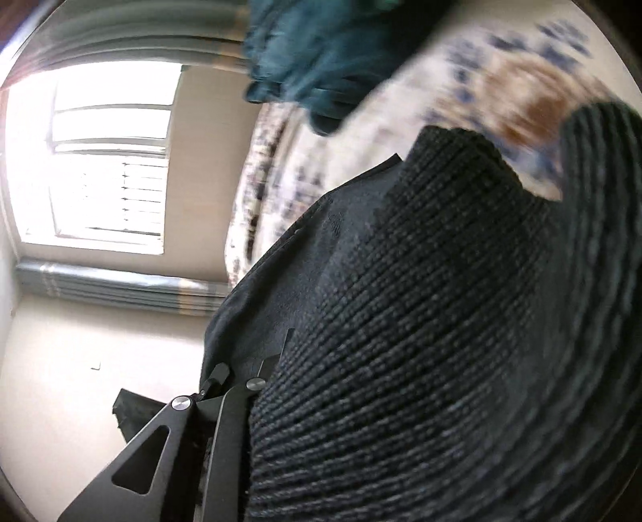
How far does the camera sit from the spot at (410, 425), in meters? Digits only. 0.033
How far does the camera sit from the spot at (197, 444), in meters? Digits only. 0.058
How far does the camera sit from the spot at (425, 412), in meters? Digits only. 0.033
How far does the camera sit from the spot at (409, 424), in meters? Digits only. 0.034
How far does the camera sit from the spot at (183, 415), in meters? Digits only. 0.062
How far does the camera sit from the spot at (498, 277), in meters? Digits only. 0.036
